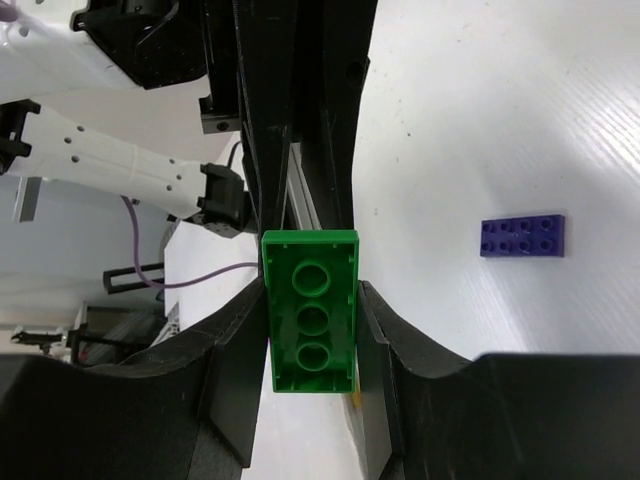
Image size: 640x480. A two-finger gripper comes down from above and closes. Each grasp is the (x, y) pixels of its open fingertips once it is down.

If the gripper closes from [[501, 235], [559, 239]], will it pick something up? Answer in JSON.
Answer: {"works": false, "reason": "too_narrow"}

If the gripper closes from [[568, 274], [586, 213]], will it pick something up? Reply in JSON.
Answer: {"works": false, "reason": "slips"}

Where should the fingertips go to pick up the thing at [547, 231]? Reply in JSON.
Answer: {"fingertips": [[518, 271], [522, 205]]}

